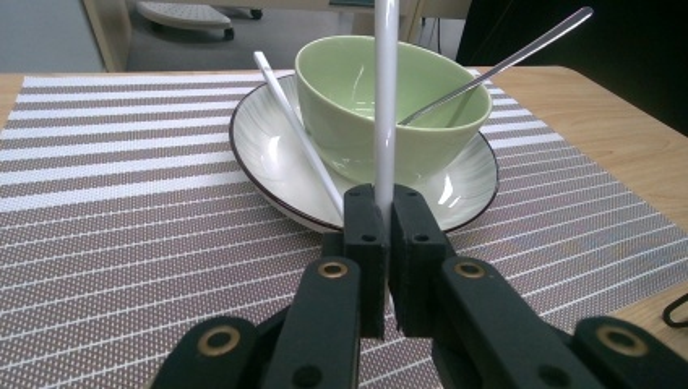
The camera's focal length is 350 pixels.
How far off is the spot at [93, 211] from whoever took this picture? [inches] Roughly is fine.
Its depth is about 8 in.
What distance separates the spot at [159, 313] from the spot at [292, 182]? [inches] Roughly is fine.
The distance is about 4 in.
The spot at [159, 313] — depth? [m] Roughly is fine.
Its depth is about 0.16 m.
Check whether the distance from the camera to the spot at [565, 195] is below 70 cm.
yep
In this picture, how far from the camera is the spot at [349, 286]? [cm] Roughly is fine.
Looks like 7 cm.
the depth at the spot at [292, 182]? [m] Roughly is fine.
The depth is 0.23 m.
